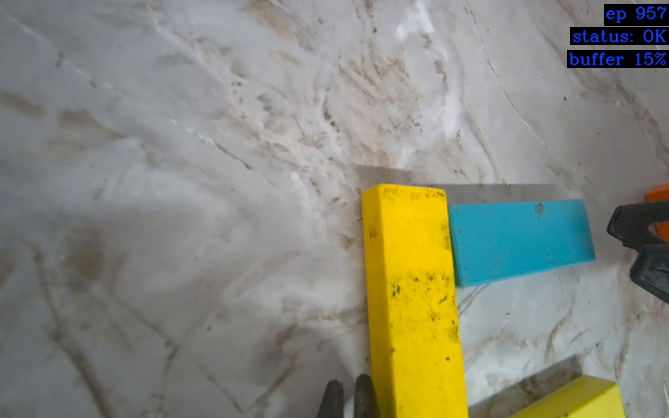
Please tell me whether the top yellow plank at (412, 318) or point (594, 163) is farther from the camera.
Point (594, 163)
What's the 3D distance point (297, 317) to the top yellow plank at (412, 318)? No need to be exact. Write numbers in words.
Thirty-eight millimetres
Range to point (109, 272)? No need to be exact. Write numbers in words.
Eighty millimetres
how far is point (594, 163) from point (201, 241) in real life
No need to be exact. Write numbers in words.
Two hundred twenty-six millimetres
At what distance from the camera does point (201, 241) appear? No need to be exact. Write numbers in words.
Ninety millimetres
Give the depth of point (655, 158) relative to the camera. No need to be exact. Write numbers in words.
Two hundred twenty millimetres
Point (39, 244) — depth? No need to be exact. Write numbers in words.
Seventy-five millimetres
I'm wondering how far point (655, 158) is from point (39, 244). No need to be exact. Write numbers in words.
Three hundred forty-five millimetres
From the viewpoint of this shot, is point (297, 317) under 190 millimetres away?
Yes
